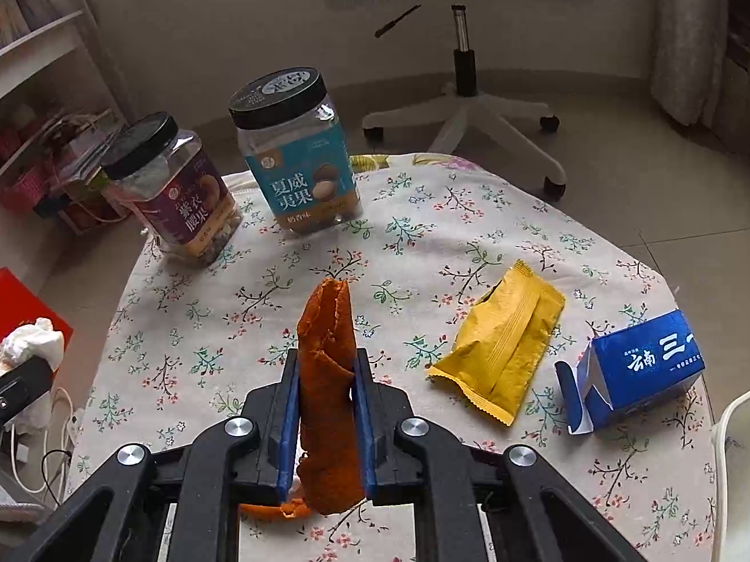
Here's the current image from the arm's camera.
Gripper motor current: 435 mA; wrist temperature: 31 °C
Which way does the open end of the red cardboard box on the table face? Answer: The box is blue, not red; its open end faces left.
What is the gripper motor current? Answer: The gripper motor current is 435 mA.
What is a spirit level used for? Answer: A spirit level is used to check whether a surface is perfectly horizontal or vertical.
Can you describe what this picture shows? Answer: A two-fingered gripper holds an orange-brown strip over a table with a floral cloth, where two black-lidded jars, a yellow packet and a blue box sit, with a wheeled chair base on the floor behind.
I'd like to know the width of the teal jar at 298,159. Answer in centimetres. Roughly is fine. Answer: 9cm
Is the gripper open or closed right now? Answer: The gripper is closed around a rough orange-brown strip that looks like peel.
